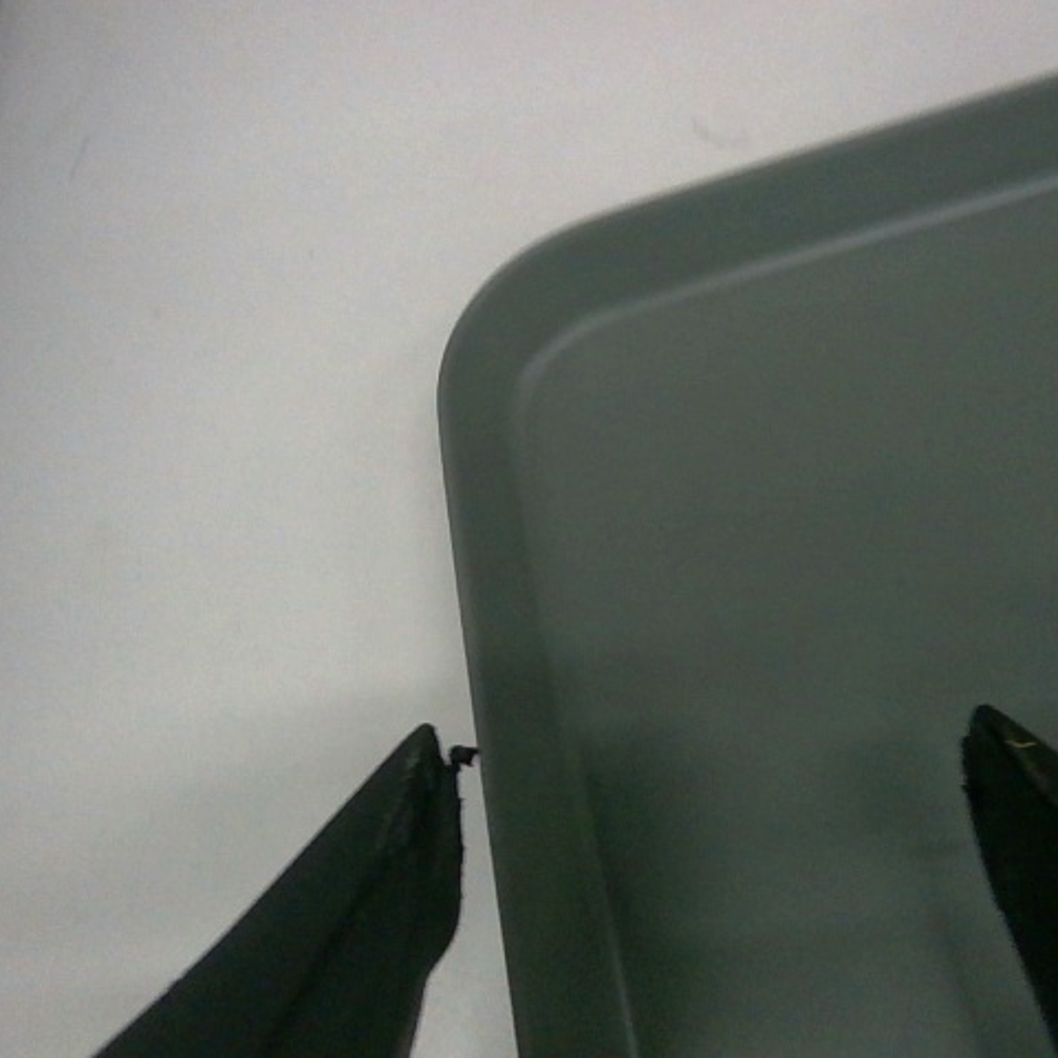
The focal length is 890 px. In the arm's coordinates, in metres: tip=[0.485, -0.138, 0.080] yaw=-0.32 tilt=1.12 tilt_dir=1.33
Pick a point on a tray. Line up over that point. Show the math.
Tray: at (878, 435)
Going straight down, the gripper lands at: (720, 822)
Gap right in the image ≈ 0.033 m
Gap up in the image ≈ 0.064 m
Image right, in the arm's axes = (cos(yaw), sin(yaw)) = (cos(-0.32), sin(-0.32)) = (0.949, -0.315)
Image up, in the arm's axes = (-sin(yaw), cos(yaw)) = (0.315, 0.949)
Move = gap right × image right + gap up × image up = 0.033 × (0.949, -0.315) + 0.064 × (0.315, 0.949) = (0.051, 0.050) m
New position = tip + move = (0.485, -0.138) + (0.051, 0.050) = (0.536, -0.088) m
Length of the move = √(0.051² + 0.050²) = 0.071 m
Lined up before the move (within 0.02 m)? 0.071 ≥ 0.02, so no
